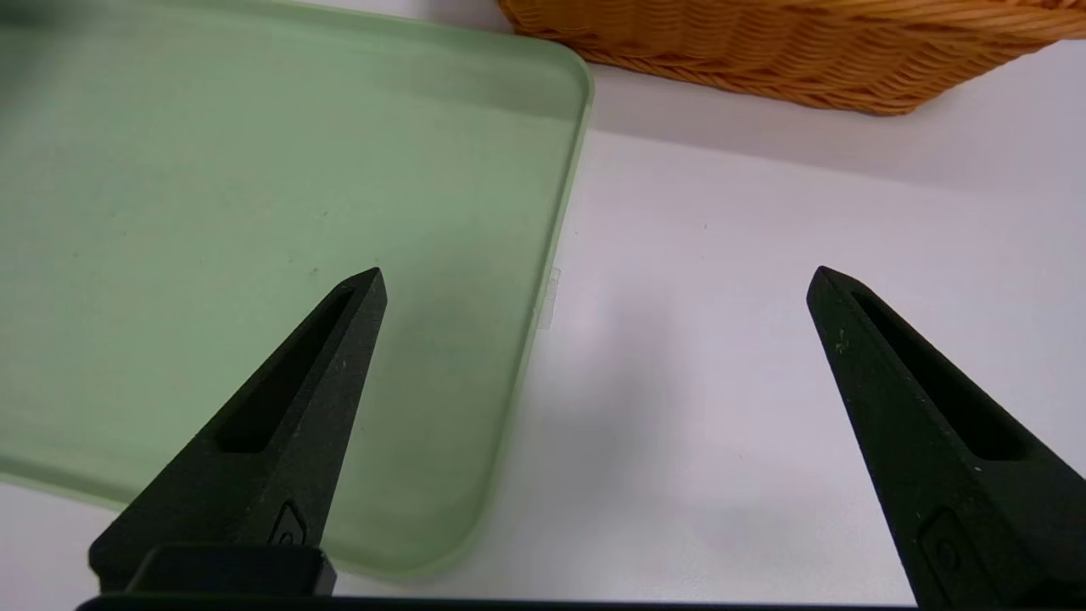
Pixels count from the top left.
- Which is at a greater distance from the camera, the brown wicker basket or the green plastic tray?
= green plastic tray
